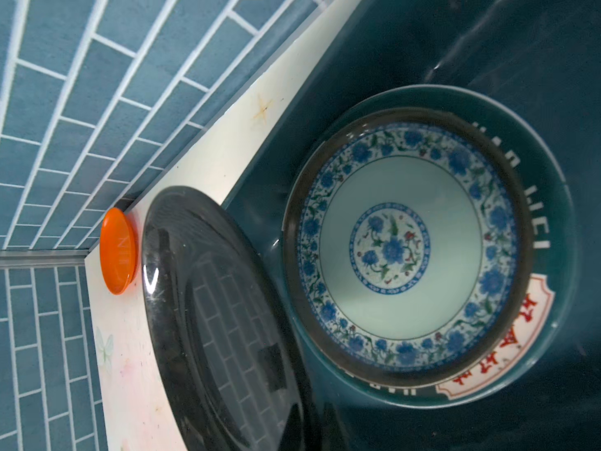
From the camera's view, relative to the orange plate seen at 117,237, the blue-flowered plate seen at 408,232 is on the right.
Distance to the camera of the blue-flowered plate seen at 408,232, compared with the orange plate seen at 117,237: closer.
